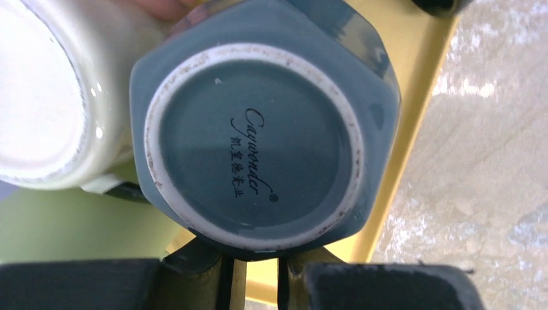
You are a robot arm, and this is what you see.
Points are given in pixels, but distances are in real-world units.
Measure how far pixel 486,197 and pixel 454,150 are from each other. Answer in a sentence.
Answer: I'd say 40 millimetres.
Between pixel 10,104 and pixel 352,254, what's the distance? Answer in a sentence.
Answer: It comes to 200 millimetres.
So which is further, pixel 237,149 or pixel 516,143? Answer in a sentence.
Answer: Pixel 516,143 is further away.
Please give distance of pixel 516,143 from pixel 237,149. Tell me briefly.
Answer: 171 millimetres or so.
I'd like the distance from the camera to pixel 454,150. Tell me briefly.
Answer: 163 millimetres from the camera.
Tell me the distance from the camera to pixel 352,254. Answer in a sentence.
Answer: I'd say 199 millimetres.
